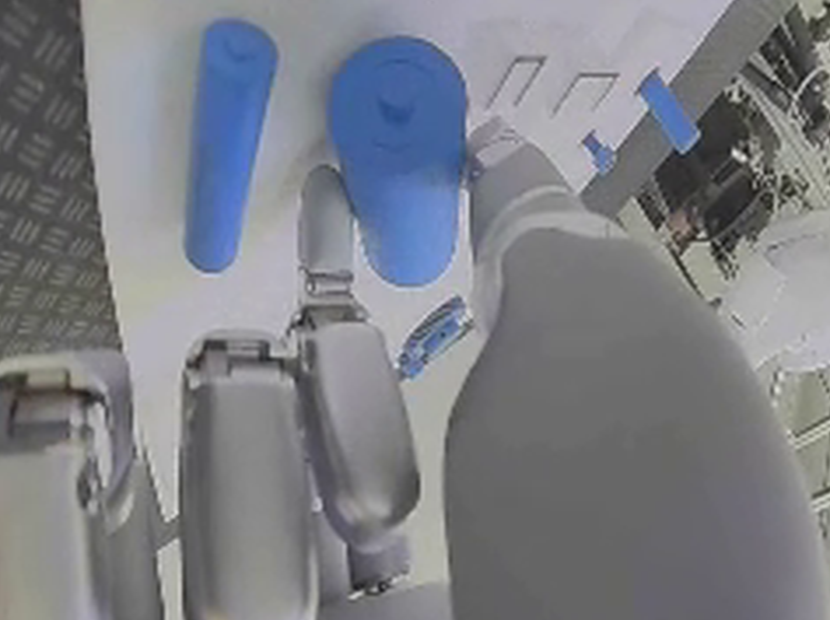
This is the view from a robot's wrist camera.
the thinner blue rod overall length	5.0 cm
